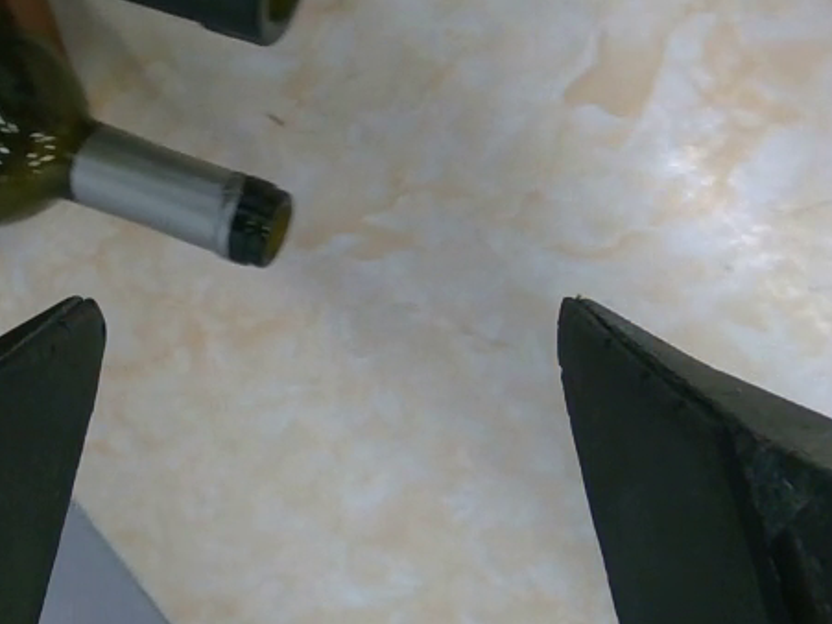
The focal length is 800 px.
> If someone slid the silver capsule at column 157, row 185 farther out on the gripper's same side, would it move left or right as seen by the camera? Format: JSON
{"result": "left"}
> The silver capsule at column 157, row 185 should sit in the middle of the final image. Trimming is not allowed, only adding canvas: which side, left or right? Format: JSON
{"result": "left"}
